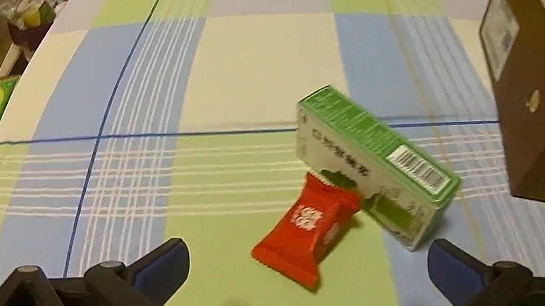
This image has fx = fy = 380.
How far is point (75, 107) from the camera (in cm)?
30.8
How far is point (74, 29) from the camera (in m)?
0.38
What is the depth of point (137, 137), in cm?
29.2
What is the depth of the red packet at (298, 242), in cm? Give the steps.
True size ≈ 6.4 cm
Endpoints: (282, 274), (330, 184)
Size in the image = √((330 - 282)² + (274 - 184)²) = 102 px
Distance from the camera = focal length × true size / size in the image = 380 × 6.4 / 102 = 23.8 cm
